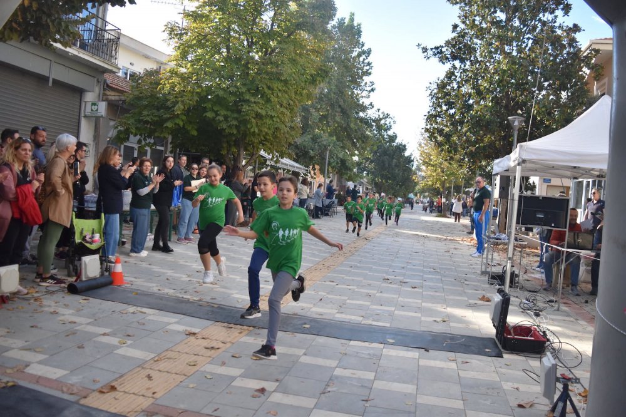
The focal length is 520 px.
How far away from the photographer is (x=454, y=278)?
10.3m

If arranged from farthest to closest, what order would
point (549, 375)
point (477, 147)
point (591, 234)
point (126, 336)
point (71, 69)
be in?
point (477, 147) → point (71, 69) → point (591, 234) → point (126, 336) → point (549, 375)

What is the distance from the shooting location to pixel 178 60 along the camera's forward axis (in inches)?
643

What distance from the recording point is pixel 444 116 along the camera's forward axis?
851 inches

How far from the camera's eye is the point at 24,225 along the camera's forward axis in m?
6.36

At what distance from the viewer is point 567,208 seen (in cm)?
949

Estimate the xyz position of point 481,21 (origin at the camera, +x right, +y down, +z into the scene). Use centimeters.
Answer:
(668, -742, 2048)

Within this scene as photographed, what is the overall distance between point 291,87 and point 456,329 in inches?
455

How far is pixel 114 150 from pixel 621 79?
274 inches

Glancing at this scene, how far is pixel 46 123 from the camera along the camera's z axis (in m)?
15.4

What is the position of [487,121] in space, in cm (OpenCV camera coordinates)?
(666, -331, 1970)

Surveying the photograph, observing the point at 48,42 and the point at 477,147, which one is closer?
the point at 48,42

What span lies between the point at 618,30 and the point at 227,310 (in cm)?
501

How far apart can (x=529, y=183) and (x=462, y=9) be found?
795 cm

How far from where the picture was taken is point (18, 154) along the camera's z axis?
6219 millimetres

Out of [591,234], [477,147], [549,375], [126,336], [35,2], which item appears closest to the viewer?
[549,375]

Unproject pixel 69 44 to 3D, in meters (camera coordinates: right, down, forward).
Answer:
(-3.67, -2.47, 7.76)

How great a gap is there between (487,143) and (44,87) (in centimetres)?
1620

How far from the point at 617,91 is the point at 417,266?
936cm

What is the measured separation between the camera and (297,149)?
34688 millimetres

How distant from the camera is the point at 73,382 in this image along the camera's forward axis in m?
3.89

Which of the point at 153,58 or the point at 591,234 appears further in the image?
the point at 153,58

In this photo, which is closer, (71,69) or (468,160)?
(71,69)
